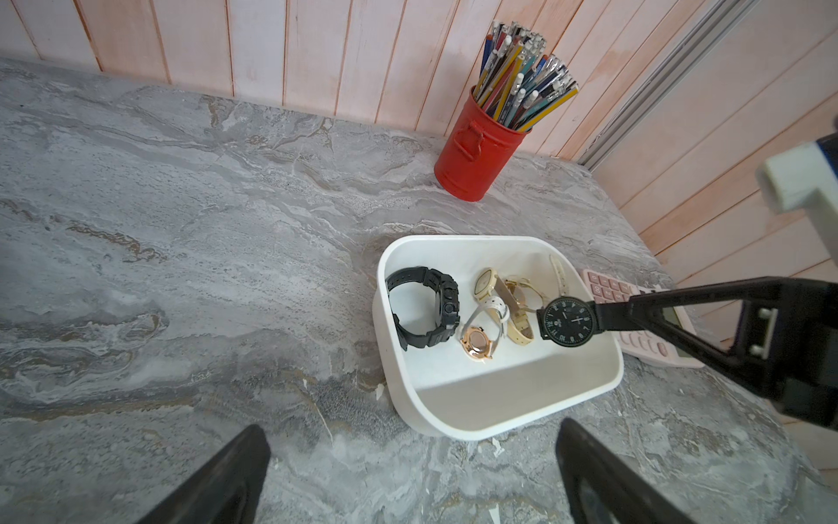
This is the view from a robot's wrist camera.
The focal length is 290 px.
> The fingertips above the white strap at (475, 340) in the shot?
No.
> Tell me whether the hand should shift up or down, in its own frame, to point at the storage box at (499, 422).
For pointing at the storage box at (499, 422), the required vertical shift in the tool frame is down.
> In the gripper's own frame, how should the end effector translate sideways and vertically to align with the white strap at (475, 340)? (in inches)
To line the gripper up with the white strap at (475, 340) in its own frame, it should move 2.6 in to the right and 4.4 in down.
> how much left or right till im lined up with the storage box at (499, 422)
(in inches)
It comes to 2.4 in to the right.
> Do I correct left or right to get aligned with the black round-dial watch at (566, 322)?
Confirmed: right.
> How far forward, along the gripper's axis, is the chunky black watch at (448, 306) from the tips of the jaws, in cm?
15.7 cm or so.
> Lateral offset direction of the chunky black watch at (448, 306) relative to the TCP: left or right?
The chunky black watch at (448, 306)? right.
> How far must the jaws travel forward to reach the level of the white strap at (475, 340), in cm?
17.6 cm from the fingertips.
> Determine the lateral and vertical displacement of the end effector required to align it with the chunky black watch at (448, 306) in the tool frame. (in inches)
The in-plane displacement from the gripper axis to the chunky black watch at (448, 306) amounts to 1.3 in to the right and 2.3 in down.
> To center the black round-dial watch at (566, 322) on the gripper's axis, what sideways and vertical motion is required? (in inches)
Shift 5.0 in to the right and 2.3 in down.
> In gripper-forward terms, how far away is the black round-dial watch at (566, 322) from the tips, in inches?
5.2 in more.
